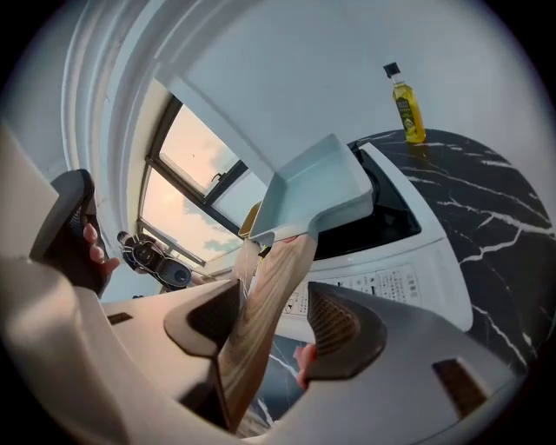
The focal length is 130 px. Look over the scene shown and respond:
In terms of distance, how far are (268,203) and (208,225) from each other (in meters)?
1.90

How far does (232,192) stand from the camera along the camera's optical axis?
4.588ft

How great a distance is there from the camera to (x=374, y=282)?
0.318 ft

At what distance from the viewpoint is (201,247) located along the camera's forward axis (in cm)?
234.9

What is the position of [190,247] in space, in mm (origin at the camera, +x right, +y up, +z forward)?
(-1767, -573, 2409)

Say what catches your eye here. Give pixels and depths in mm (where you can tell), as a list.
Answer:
- handle [270,305]: 77 mm
- pan [321,192]
- stove [408,262]

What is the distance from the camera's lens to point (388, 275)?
0.09 meters

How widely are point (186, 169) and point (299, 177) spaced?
1.50 m

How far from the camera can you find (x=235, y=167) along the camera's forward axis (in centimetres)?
116.8

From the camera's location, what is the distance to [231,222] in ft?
5.70

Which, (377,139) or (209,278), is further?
(209,278)

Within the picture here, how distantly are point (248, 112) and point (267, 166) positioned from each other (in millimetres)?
354

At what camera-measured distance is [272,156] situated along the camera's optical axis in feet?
2.66

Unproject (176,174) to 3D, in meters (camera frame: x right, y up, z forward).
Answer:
(-1.156, 0.527, 1.272)

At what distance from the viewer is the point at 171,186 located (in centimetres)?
140.8

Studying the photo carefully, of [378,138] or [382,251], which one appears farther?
[378,138]

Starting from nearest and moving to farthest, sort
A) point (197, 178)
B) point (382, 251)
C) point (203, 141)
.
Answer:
point (382, 251) → point (203, 141) → point (197, 178)

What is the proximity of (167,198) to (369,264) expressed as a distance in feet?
7.30
